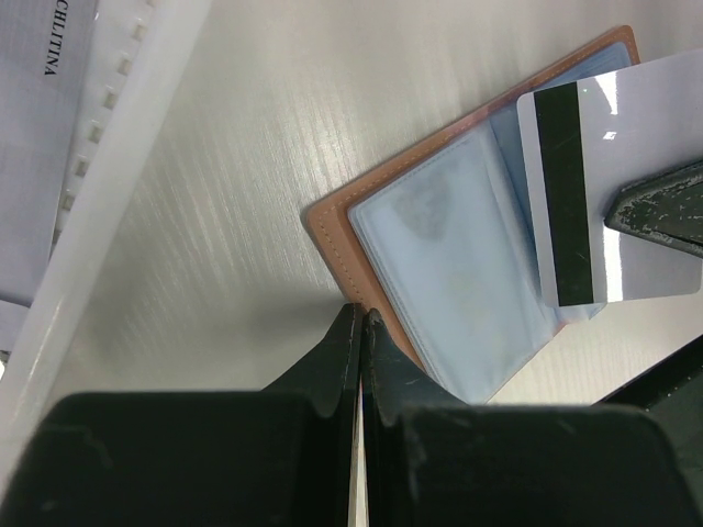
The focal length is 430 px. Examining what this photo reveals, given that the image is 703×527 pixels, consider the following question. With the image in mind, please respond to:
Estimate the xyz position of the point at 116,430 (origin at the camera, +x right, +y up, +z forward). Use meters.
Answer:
(-0.018, -0.013, 0.032)

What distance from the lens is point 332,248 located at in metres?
0.139

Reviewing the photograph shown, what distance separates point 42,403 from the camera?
11.7 cm

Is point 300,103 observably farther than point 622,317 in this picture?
No

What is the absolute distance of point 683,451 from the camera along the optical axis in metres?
0.251

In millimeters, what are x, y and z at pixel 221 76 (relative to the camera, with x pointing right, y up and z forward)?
(-38, 53, 120)

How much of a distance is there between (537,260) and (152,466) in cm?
16.6

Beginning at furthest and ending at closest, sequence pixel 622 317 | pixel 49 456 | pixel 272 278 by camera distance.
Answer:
pixel 622 317 > pixel 272 278 > pixel 49 456

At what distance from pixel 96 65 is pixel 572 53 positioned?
166mm

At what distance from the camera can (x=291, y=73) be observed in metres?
0.127

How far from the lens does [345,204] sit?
13.7cm

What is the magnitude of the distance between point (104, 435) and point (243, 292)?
0.103 meters

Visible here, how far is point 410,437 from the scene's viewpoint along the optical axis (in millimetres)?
33

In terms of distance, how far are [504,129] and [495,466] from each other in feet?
0.477

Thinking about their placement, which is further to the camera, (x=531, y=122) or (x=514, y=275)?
(x=514, y=275)

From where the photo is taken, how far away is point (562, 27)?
164 millimetres

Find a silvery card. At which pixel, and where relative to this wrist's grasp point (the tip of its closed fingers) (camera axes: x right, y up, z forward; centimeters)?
(637, 165), offset (9.0, 5.1, -1.1)

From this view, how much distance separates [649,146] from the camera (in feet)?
0.443
